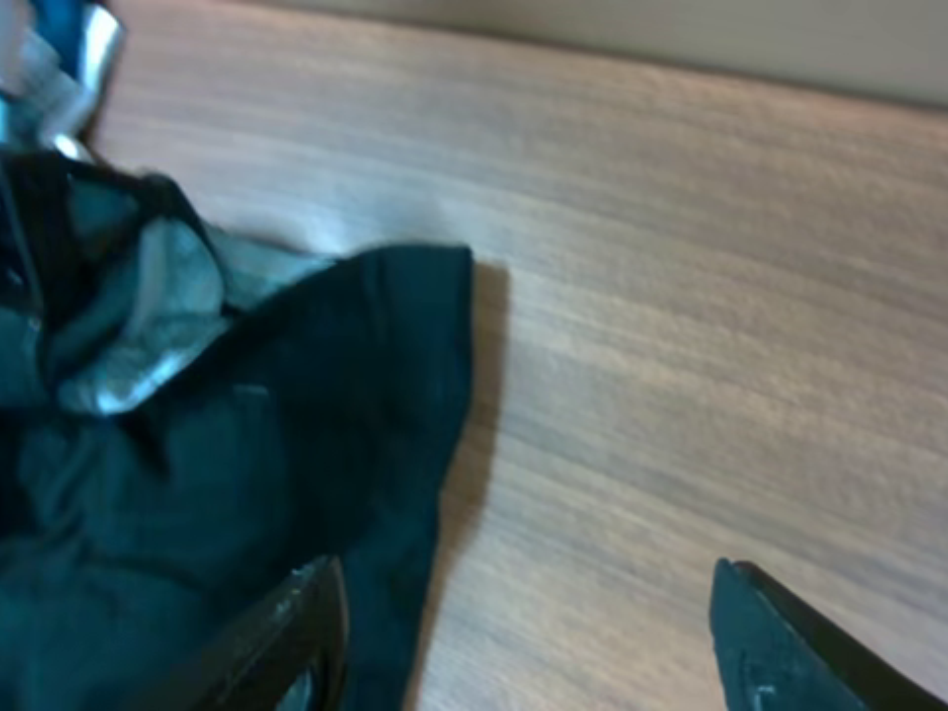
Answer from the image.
fingertips—the black cloth near (x=117, y=526) distance? -> 394 mm
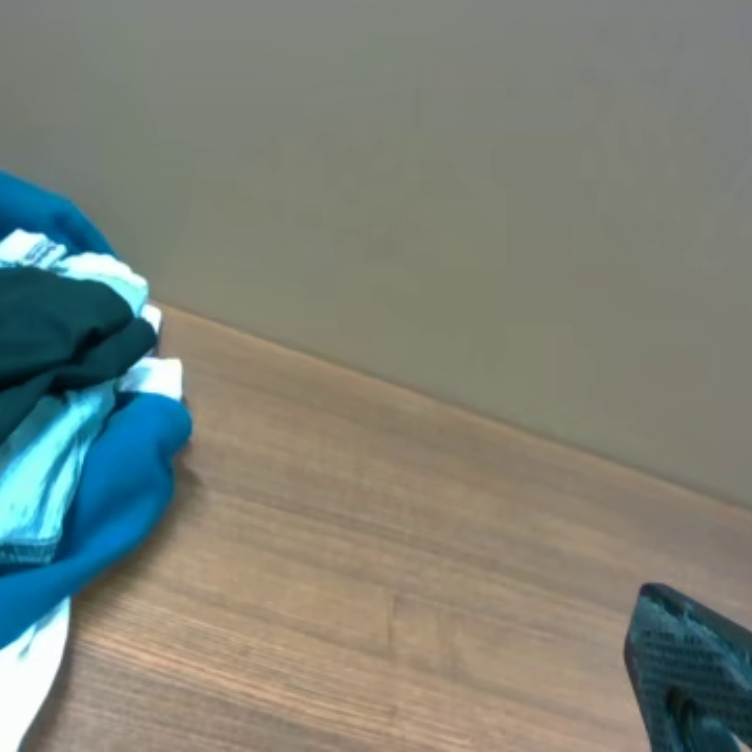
fingertips—the blue garment near (x=126, y=489) distance? -> 260 mm
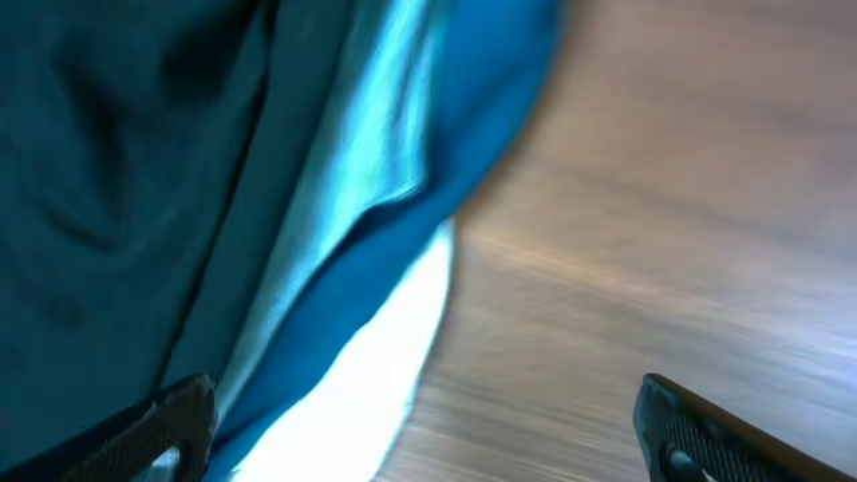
fingertips—the black cloth near (x=165, y=91) distance? -> 156 mm
